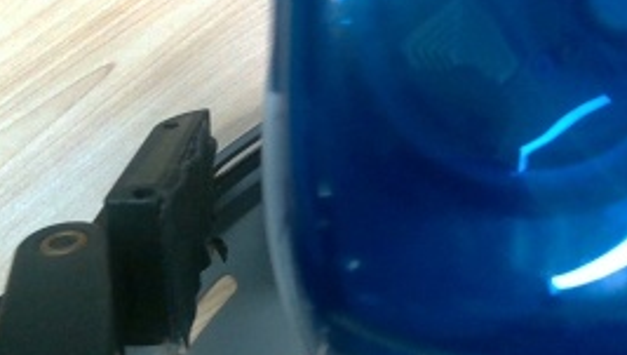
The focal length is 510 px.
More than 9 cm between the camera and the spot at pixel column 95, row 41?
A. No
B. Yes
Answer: B
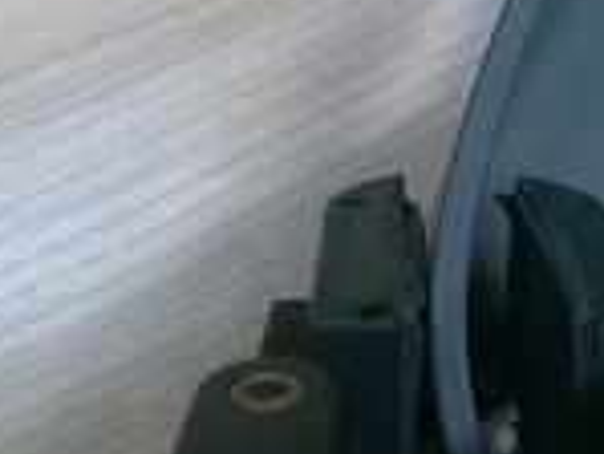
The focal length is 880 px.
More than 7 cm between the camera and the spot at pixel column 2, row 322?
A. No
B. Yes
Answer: B
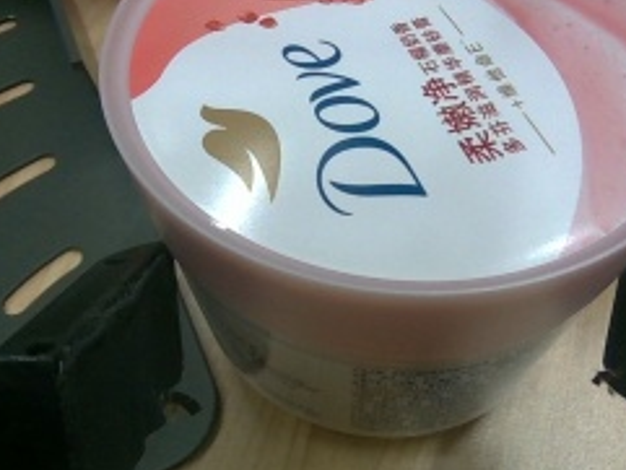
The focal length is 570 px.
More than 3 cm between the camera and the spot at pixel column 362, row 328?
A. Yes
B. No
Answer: A
